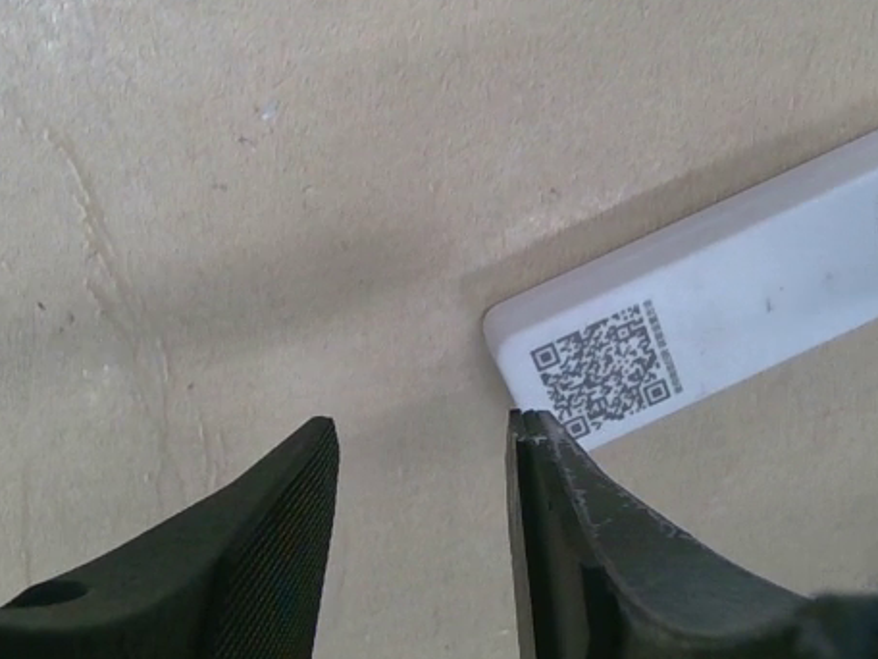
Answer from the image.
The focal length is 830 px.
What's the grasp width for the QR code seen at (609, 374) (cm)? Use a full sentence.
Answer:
For the QR code seen at (609, 374), the width is 2.8 centimetres.
